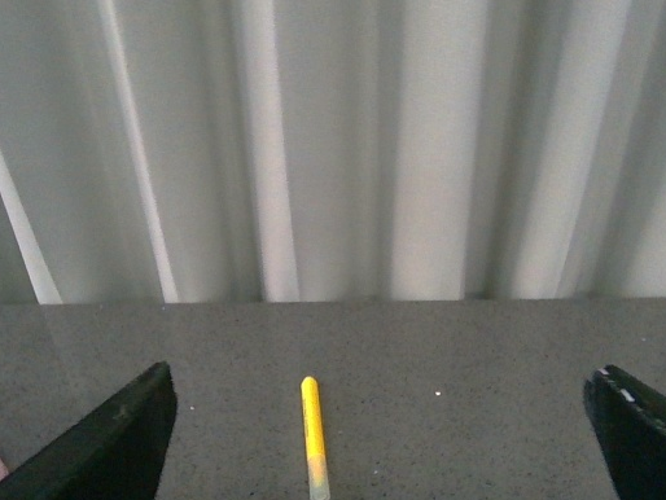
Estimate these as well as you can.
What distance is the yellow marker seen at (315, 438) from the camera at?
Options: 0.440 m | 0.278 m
0.440 m
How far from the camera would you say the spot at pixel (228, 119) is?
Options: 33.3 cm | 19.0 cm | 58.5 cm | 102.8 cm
58.5 cm
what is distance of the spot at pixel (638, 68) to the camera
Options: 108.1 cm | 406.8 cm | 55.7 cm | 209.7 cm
55.7 cm
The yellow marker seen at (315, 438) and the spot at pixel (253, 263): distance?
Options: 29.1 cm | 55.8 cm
29.1 cm
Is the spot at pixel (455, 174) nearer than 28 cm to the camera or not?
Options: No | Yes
No
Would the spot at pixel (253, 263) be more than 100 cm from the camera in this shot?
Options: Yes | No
No
